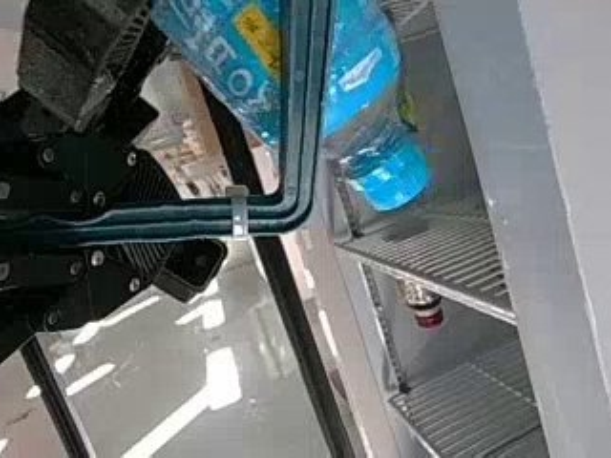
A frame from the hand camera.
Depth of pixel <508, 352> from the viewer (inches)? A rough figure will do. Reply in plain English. Pixel <508, 352> is at a depth of 27 inches.
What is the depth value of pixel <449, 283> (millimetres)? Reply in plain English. From where the picture was taken, pixel <449, 283> is about 327 millimetres away.
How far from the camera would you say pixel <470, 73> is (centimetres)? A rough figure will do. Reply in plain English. Pixel <470, 73> sits 16 centimetres from the camera.
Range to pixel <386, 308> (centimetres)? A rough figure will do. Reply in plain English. In this image, the depth of pixel <386, 308> is roughly 68 centimetres.
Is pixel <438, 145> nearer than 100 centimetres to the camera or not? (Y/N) Y
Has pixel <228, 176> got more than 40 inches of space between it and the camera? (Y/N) N
